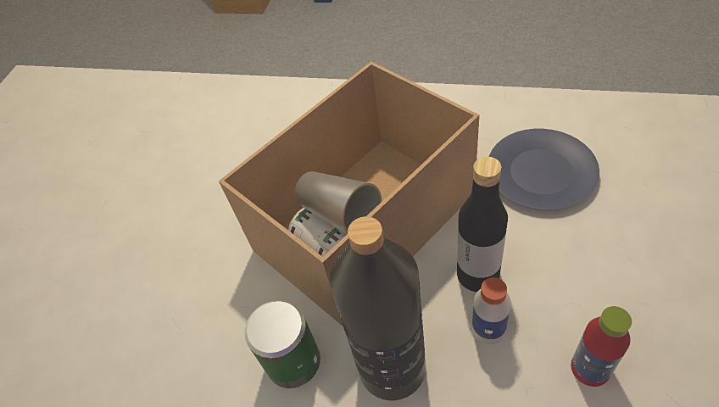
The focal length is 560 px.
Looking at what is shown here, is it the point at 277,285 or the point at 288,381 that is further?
the point at 277,285

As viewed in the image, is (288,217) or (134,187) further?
(134,187)

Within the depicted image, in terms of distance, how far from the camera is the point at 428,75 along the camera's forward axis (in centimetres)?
247.6

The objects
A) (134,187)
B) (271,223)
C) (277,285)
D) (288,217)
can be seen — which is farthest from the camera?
(134,187)

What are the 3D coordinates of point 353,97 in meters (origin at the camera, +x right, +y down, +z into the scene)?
(-0.010, -0.162, 0.857)

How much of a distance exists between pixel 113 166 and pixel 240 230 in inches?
12.23

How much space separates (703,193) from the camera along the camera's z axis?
83.5 centimetres

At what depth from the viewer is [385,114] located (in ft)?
2.993

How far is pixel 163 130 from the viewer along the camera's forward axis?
1.073m

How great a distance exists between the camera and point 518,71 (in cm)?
242.0

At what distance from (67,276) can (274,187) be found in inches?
14.57

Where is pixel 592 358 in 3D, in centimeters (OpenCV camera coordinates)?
(26.3, 17.5, 63.2)

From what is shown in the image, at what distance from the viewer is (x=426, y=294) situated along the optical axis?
78.9 centimetres

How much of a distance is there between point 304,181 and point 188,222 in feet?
0.844

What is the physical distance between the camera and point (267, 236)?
747mm

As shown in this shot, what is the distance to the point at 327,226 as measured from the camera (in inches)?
31.12

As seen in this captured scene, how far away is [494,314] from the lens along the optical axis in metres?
0.671

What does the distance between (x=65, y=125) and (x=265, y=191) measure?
1.838 feet

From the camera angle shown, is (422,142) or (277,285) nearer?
(277,285)

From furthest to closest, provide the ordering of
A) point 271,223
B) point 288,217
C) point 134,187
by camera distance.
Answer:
point 134,187, point 288,217, point 271,223

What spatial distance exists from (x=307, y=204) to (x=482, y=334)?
29.0 cm

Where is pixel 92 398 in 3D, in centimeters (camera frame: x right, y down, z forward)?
(-36.0, 26.3, 75.5)

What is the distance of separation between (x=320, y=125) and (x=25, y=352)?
0.540 meters
